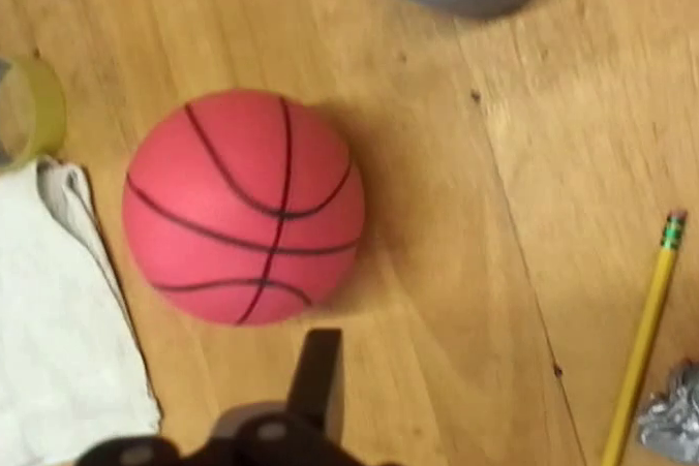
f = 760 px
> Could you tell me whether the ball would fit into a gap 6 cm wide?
no
